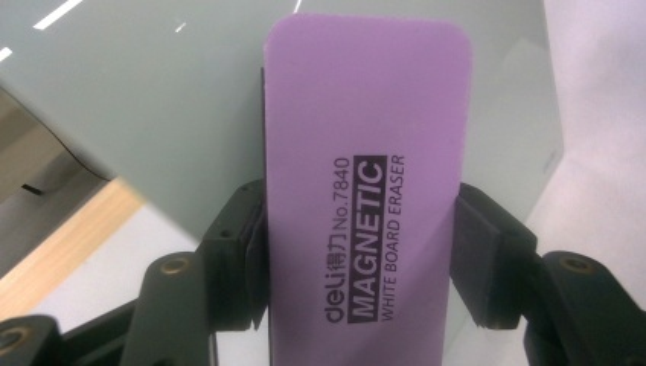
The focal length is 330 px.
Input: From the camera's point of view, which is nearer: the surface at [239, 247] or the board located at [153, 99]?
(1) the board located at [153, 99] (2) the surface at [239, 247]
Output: (2) the surface at [239, 247]
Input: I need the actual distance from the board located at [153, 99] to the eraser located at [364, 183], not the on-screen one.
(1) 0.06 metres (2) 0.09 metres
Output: (1) 0.06 metres
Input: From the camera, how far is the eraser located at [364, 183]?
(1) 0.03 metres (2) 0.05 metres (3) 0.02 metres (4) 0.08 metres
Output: (4) 0.08 metres
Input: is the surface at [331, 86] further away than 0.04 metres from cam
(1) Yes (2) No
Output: (1) Yes
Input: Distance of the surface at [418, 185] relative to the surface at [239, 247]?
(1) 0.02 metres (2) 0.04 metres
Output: (2) 0.04 metres
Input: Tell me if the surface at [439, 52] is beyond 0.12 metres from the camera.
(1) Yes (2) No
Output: (2) No
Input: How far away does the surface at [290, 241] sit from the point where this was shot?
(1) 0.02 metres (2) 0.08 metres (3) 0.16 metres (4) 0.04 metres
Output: (2) 0.08 metres
